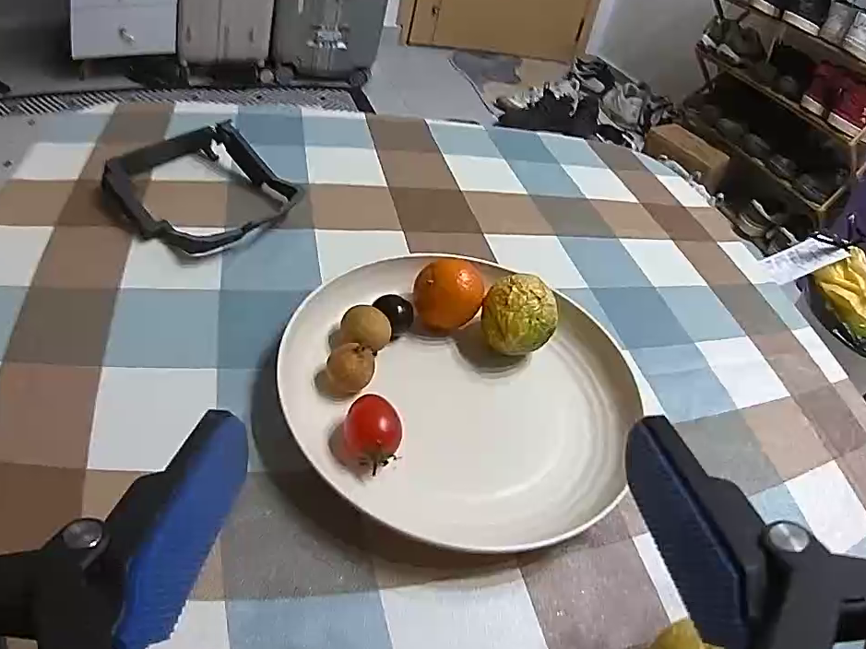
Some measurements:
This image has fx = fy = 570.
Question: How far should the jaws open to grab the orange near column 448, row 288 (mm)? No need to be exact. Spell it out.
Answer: forty millimetres

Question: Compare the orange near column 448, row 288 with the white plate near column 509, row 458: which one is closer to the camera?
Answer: the white plate

